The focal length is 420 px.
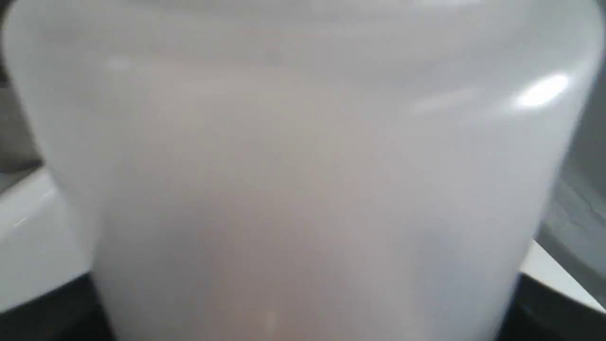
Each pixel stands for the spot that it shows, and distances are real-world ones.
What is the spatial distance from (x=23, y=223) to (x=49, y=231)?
1.5cm

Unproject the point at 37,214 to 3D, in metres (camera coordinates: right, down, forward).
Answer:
(-0.161, 0.033, 0.257)

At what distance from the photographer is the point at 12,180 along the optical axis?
0.256m

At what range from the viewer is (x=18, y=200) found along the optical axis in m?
0.250

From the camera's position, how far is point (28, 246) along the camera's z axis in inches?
9.87

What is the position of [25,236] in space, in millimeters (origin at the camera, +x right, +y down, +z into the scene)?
(-165, 45, 252)

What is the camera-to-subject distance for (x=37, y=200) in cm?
25.7

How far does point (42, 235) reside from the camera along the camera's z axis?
0.257 meters

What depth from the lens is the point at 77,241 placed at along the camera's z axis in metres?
0.266

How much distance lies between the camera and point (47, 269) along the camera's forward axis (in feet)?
0.825

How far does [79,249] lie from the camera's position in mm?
266
